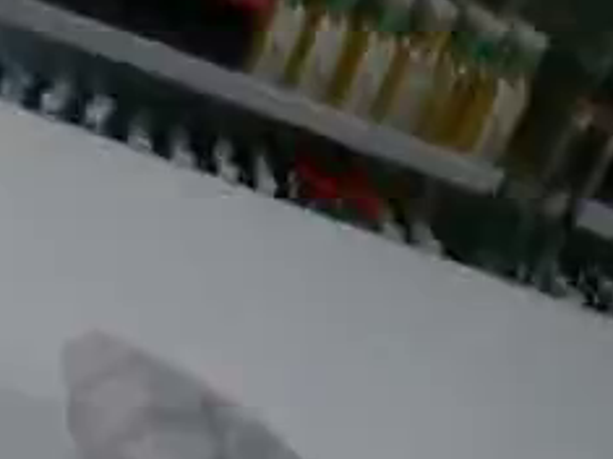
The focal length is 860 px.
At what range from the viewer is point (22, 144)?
519mm

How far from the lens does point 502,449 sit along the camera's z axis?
42.1 cm

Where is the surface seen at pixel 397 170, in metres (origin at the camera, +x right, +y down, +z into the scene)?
(0.148, -0.099, 1.593)

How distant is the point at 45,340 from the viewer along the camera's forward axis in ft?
1.100

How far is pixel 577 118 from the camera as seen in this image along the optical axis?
53.17 inches

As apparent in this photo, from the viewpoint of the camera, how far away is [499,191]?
57.37 inches

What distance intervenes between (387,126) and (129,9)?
43.3cm

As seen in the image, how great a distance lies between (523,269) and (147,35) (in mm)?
670

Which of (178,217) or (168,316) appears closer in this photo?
(168,316)

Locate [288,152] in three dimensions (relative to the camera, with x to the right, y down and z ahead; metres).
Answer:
(-0.040, -0.131, 1.540)

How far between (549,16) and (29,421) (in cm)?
136.5

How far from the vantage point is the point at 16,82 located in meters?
1.368

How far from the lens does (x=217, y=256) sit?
1.595ft

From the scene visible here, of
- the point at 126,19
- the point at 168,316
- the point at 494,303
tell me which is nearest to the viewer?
the point at 168,316

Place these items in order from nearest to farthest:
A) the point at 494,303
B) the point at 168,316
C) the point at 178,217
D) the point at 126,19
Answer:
the point at 168,316, the point at 178,217, the point at 494,303, the point at 126,19

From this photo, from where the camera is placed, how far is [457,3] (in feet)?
4.768

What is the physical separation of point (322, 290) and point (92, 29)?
87.9 centimetres

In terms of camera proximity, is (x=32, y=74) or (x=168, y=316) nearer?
(x=168, y=316)

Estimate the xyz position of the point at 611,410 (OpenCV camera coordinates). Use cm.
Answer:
(16.8, 10.4, 52.4)

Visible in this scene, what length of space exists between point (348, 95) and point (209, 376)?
3.451 ft

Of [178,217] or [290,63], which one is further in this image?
[290,63]

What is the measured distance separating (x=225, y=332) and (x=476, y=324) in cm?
20.7

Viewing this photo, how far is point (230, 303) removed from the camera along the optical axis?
440mm
